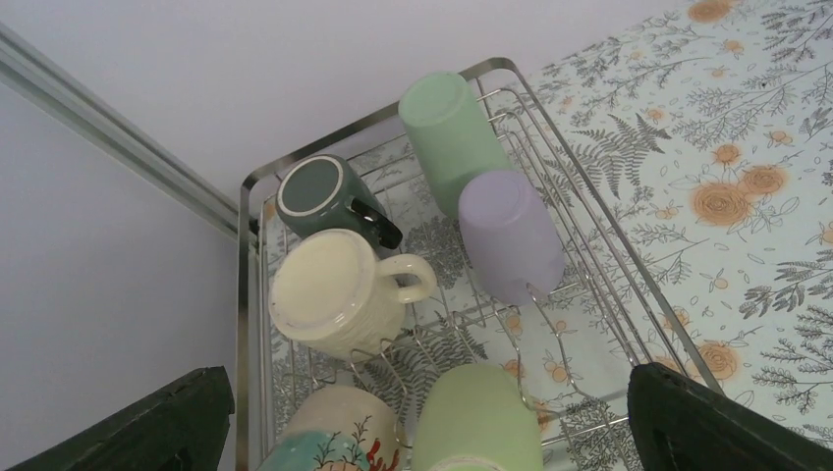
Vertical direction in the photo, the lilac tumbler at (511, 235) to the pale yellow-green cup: down.
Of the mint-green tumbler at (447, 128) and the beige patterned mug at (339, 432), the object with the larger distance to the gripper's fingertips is the mint-green tumbler.
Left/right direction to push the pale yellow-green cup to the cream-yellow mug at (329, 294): left.
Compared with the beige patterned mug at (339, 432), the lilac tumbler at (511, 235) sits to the right in the photo.
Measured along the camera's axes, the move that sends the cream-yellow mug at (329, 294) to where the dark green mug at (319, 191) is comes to 0.9 inches to the left, 3.5 inches up and 2.4 inches forward.
